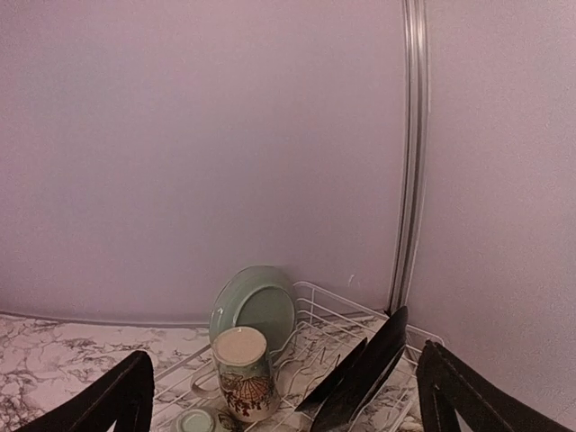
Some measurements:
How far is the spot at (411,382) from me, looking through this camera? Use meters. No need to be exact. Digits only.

0.47

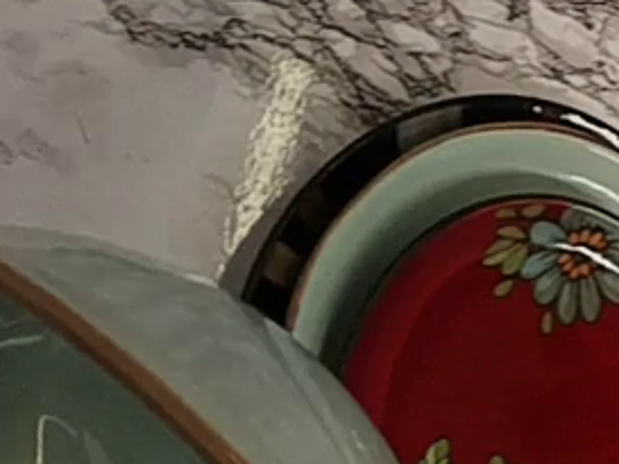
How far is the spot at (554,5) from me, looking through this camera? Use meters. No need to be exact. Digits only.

0.31

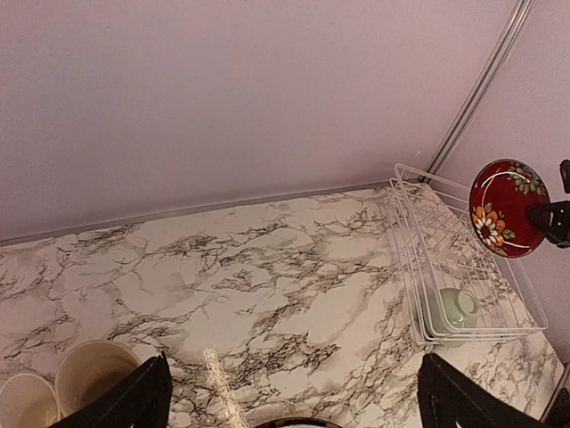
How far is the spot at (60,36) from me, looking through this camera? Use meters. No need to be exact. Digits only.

0.24

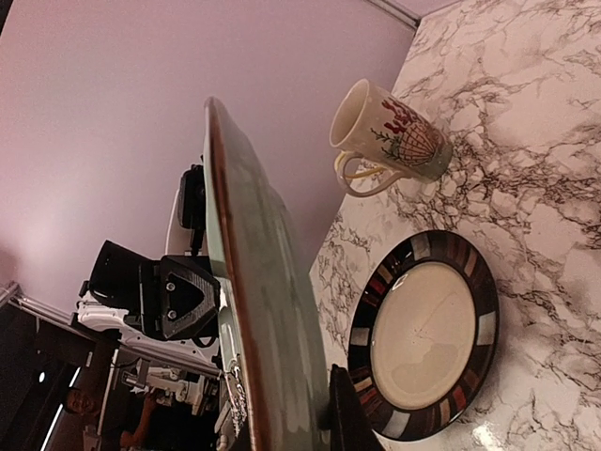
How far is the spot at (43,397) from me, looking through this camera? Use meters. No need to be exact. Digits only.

2.80

